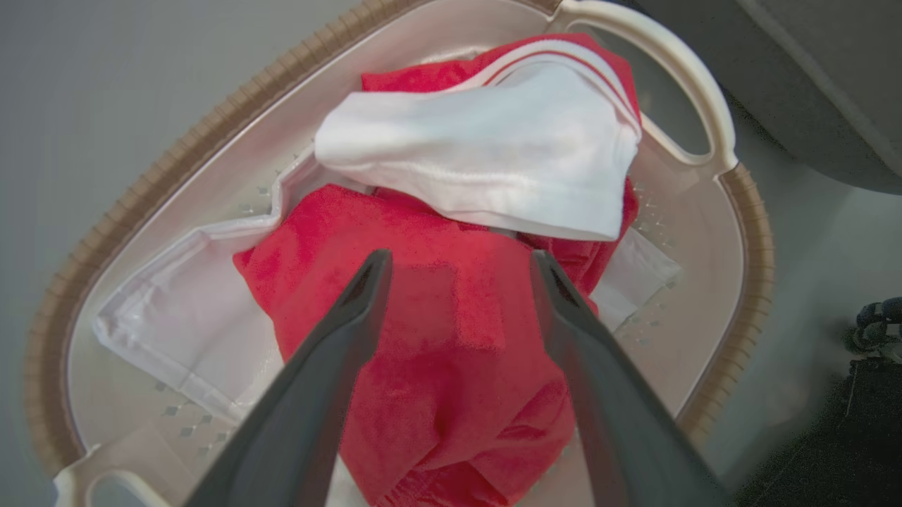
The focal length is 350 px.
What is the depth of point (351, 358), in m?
0.075
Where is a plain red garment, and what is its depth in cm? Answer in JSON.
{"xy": [457, 352], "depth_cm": 13.7}
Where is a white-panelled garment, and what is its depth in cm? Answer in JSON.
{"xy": [494, 154], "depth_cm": 13.8}
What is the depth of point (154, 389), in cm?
15.2
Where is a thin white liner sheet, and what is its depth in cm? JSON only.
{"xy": [177, 317], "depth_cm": 15.7}
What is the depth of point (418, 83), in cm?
18.2
